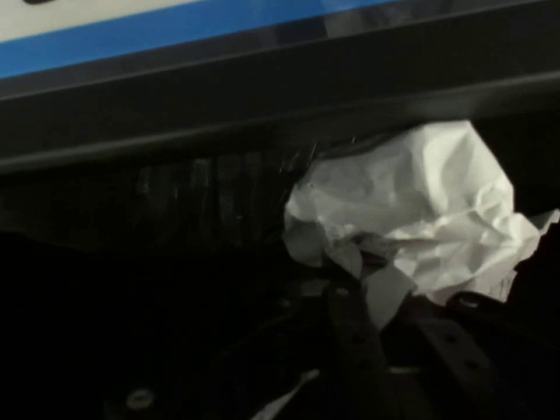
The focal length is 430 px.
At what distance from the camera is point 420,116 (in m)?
0.107

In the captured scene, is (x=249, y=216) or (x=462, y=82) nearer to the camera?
(x=462, y=82)

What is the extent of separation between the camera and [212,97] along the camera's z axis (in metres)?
0.105

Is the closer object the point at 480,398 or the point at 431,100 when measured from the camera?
the point at 480,398

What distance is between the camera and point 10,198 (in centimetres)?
24.7

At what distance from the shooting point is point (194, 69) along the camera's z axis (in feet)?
0.352

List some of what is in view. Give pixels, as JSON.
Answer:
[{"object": "crumpled scrap", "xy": [417, 221]}]

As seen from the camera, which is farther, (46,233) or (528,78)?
(46,233)

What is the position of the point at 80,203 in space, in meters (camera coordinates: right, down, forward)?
(-0.149, -0.005, 0.315)

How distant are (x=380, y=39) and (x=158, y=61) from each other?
0.055 m

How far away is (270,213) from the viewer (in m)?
0.489

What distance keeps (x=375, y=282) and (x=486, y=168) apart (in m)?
0.045

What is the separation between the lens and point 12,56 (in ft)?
0.380

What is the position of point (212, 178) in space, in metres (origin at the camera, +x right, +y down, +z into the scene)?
(-0.079, -0.037, 0.494)

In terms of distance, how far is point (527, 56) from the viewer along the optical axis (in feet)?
0.315

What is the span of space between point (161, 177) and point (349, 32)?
35.5 cm

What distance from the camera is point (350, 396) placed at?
79 mm

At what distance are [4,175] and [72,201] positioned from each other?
20.2 cm
